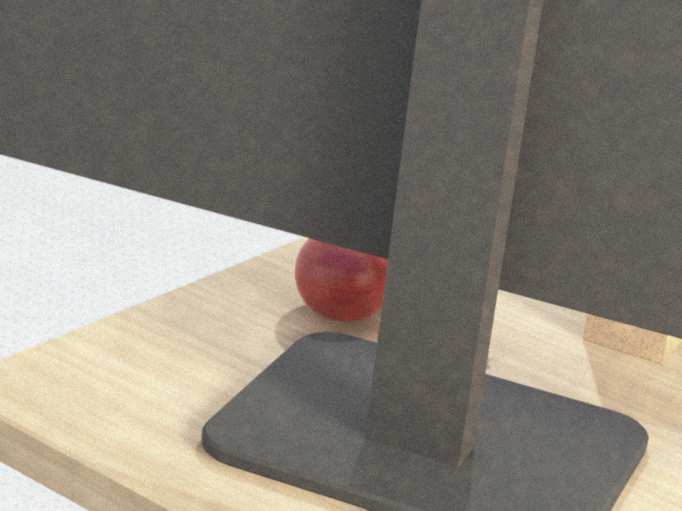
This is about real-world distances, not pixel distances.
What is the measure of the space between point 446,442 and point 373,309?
174 mm

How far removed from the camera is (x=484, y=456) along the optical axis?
1.042m

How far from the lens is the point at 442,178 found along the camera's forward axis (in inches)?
38.35

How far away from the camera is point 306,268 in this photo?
1.177 meters

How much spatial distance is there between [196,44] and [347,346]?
0.219 meters

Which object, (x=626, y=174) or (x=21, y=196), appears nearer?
(x=626, y=174)

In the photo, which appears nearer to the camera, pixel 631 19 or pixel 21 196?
pixel 631 19

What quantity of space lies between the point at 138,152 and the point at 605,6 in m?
0.287

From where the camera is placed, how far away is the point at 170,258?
2729 millimetres

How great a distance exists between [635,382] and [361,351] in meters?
0.171

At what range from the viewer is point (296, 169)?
40.81 inches

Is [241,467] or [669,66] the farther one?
[241,467]

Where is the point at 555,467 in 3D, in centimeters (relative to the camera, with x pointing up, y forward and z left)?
(-11.6, 104.0, -11.7)

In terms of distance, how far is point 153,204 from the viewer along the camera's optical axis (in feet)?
9.522

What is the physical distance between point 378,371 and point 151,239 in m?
1.781

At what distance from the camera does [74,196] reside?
2.900 metres

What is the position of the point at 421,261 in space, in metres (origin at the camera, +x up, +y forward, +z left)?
(-0.003, 0.995, -0.042)

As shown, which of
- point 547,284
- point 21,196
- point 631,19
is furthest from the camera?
point 21,196

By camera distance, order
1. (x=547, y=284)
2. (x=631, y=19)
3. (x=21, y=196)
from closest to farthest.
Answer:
1. (x=631, y=19)
2. (x=547, y=284)
3. (x=21, y=196)

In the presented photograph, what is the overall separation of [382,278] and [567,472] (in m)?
0.199

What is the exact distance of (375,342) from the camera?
1.156 metres

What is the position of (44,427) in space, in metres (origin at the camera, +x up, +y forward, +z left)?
(-0.094, 1.040, 0.162)

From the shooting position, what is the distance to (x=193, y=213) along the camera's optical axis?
2889mm
